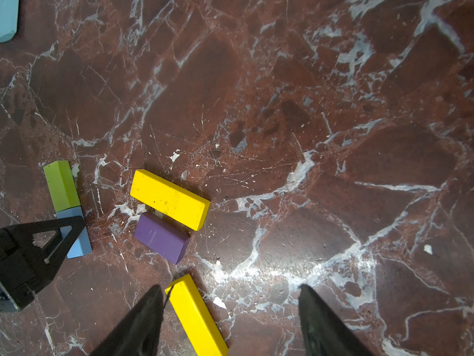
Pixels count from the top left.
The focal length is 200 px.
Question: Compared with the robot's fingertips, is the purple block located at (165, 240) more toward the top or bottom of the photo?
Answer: top

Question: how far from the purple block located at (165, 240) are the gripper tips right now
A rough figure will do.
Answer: 0.15 metres

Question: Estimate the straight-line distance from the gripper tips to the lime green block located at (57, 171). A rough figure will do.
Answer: 0.29 metres

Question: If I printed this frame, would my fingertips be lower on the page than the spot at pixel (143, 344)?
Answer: no

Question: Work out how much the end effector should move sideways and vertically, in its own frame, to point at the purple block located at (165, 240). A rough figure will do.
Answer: 0.07 metres to the left and 0.07 metres down

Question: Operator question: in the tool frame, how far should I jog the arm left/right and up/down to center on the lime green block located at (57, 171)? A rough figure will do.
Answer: 0.23 metres to the left and 0.02 metres down

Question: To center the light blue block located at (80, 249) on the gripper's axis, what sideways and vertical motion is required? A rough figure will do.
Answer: 0.20 metres to the left and 0.11 metres down

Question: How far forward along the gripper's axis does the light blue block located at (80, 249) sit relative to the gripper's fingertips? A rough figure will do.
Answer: 0.13 metres

